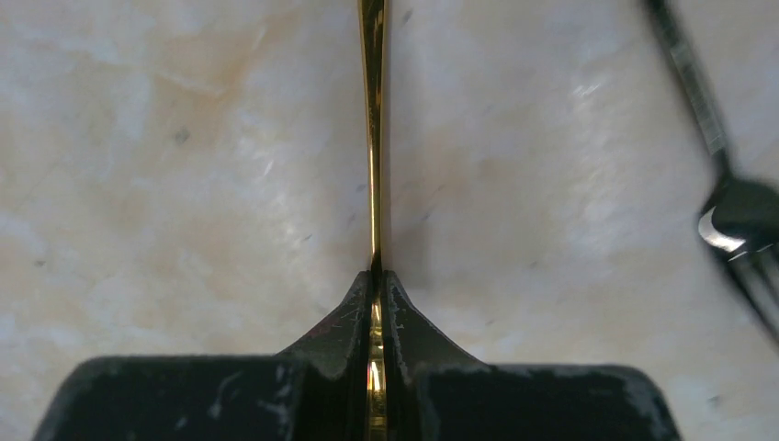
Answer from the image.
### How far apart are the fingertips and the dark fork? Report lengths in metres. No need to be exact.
~0.12 metres

